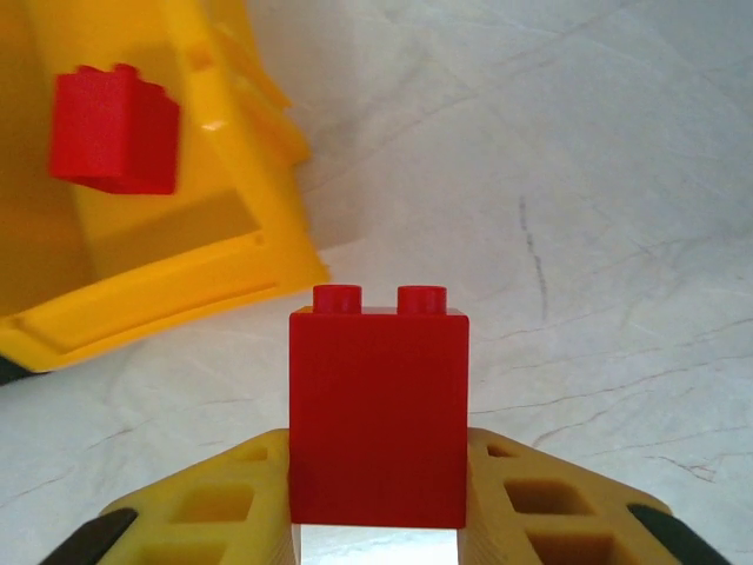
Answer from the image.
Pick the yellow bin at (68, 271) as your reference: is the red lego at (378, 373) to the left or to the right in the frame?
right
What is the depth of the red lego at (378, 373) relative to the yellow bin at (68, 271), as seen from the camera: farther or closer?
closer
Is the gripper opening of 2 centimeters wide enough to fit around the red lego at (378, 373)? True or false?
false
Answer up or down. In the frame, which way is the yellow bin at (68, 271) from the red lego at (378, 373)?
up
